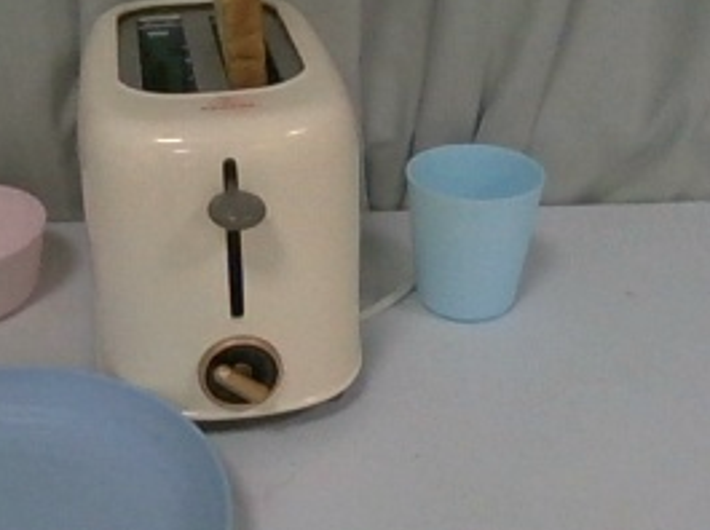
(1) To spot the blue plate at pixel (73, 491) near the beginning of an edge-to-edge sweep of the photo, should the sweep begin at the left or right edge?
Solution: Left.
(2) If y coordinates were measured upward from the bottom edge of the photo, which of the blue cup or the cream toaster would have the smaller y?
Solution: The blue cup.
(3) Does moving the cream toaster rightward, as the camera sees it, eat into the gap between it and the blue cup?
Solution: Yes.
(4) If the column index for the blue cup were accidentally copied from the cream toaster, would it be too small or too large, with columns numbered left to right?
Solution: Too small.
